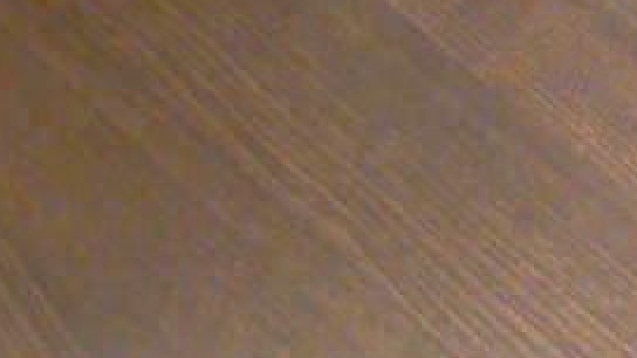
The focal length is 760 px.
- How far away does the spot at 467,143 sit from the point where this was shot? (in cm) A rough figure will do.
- 37 cm.
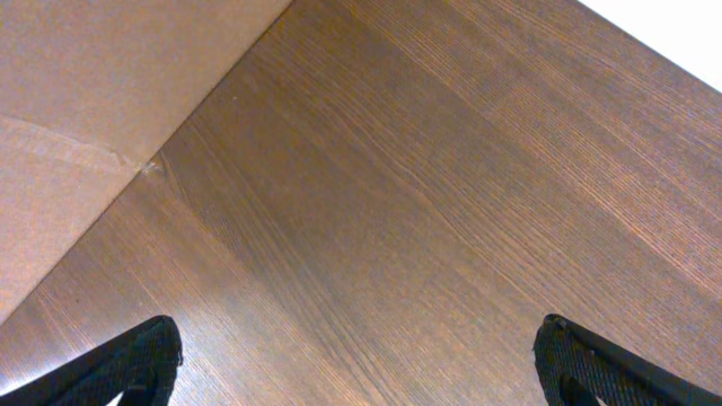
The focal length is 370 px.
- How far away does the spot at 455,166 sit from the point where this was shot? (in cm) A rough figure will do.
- 36 cm.
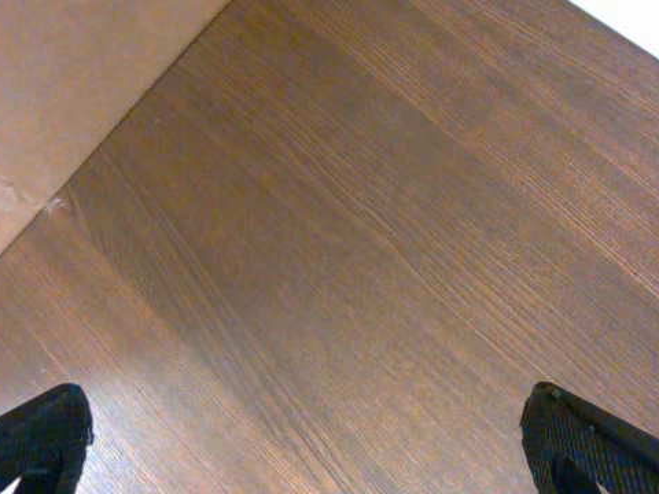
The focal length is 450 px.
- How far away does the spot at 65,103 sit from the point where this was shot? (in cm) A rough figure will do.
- 35 cm.
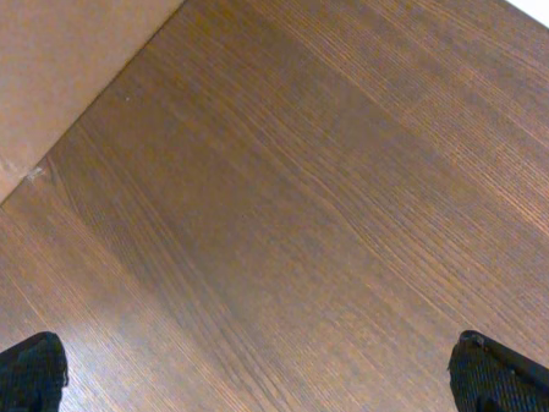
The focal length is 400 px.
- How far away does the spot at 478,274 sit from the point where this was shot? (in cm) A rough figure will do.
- 34 cm.
